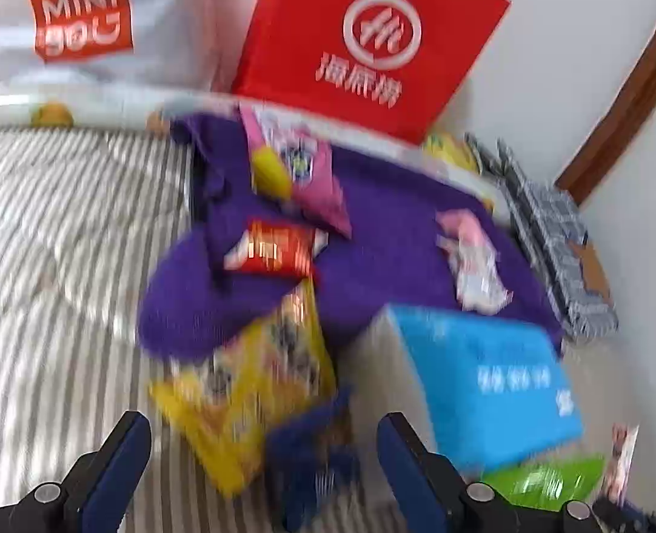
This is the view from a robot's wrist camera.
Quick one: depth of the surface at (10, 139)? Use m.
0.222

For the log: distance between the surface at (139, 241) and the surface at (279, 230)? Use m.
0.088

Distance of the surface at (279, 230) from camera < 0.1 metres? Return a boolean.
False

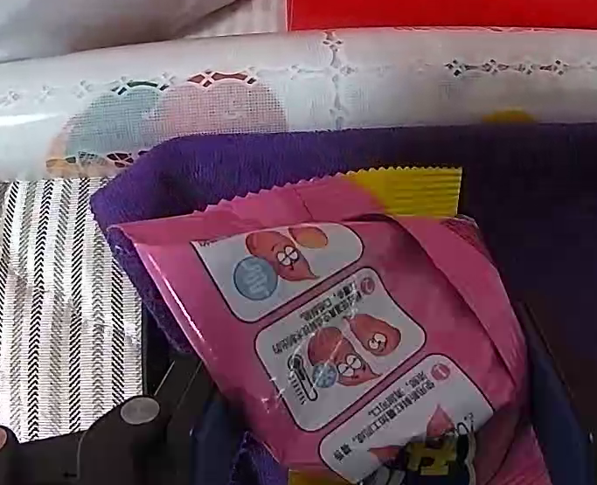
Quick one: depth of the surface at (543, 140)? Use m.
0.173

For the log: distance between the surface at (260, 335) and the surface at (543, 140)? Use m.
0.133

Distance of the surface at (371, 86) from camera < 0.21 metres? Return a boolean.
True

